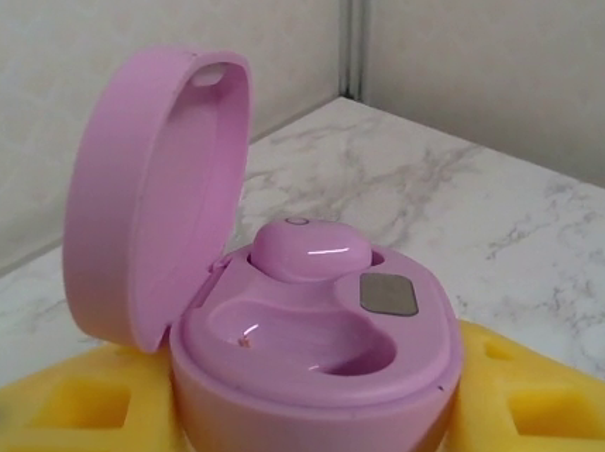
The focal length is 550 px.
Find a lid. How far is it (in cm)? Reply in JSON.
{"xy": [127, 168], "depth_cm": 5.7}
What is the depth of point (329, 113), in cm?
81.3
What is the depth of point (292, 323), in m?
0.08
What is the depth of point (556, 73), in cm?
69.8
